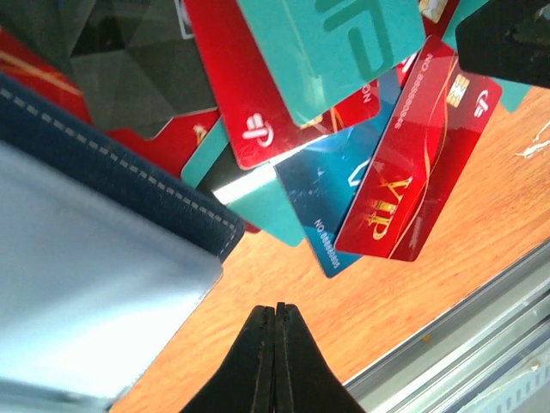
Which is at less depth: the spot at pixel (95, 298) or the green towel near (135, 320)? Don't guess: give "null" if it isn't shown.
null

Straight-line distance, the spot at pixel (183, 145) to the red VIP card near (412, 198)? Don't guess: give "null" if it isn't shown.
99 mm

